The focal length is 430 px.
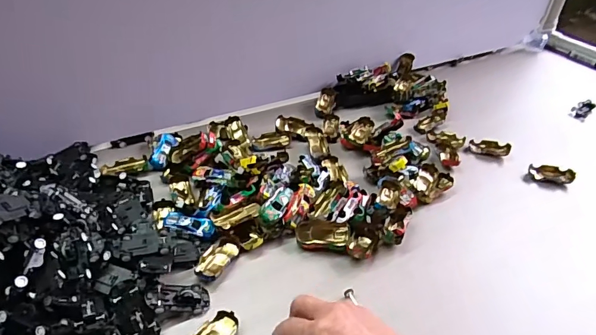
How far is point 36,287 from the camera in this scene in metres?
0.38

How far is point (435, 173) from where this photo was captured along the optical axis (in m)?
0.62

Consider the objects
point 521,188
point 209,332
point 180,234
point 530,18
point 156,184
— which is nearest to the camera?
point 209,332

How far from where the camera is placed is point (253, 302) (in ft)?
1.49

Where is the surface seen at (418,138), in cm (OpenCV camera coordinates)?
(20.5, -5.0, 73.1)

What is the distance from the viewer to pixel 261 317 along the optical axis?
17.30 inches

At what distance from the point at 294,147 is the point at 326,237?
200mm

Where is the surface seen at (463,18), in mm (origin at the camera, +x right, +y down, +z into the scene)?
(439, -395, 1137)

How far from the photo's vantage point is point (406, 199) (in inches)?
23.40

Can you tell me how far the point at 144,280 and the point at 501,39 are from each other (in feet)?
3.43

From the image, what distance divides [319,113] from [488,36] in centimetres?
62.5

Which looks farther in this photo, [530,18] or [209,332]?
[530,18]

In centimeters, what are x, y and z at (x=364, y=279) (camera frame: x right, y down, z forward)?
(7.7, 13.1, 50.0)

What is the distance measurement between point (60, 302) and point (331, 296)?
26.6 cm

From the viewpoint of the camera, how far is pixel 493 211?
67.2 centimetres

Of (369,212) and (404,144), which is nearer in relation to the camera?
(369,212)

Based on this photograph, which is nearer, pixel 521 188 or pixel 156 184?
pixel 156 184

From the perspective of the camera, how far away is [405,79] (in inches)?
32.16

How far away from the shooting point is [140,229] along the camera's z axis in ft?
1.65

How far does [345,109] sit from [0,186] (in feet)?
1.82

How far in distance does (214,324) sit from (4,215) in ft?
0.72

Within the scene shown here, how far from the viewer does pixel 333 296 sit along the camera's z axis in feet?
1.56

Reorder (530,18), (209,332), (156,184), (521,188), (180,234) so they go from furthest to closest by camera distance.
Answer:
(530,18), (521,188), (156,184), (180,234), (209,332)
